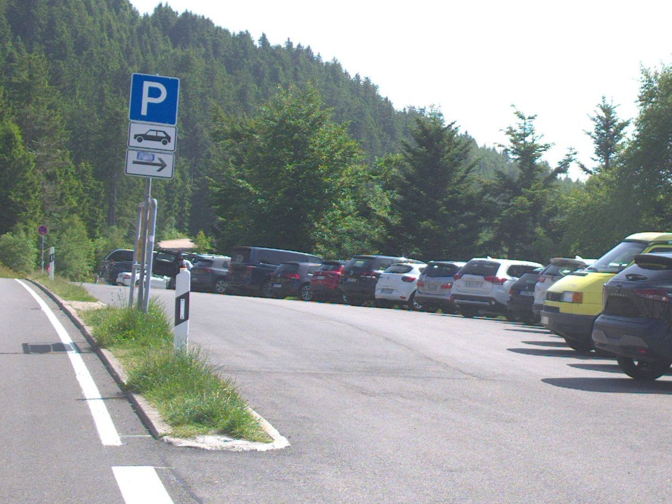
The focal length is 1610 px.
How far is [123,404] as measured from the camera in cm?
1370

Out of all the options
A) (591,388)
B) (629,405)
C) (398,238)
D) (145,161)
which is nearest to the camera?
(629,405)

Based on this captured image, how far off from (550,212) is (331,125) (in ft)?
43.7

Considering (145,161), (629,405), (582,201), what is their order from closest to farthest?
(629,405)
(145,161)
(582,201)

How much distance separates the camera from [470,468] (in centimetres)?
1095

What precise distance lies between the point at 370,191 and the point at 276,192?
4.38 meters

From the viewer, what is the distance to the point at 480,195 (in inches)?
2495

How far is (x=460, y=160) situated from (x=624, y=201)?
15.3 meters

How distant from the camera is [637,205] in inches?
1822

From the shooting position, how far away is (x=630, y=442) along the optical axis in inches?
511

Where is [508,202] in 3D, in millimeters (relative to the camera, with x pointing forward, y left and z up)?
(64889, -6979, 1981)

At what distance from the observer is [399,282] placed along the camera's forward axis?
50396 millimetres

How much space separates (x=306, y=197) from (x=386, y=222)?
5.13 meters

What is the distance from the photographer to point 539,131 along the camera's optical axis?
6512cm

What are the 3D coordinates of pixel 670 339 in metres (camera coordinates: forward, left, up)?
(17.79, -3.72, -0.97)

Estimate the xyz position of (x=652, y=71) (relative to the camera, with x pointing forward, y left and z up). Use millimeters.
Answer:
(46876, -9272, 5253)

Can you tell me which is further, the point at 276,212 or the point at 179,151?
the point at 276,212

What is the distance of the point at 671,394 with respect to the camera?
58.2 feet

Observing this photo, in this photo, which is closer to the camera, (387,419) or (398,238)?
(387,419)

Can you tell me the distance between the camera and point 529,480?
1048cm

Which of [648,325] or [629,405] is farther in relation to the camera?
[648,325]

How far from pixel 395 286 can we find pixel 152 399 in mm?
36686

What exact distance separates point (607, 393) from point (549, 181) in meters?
47.5
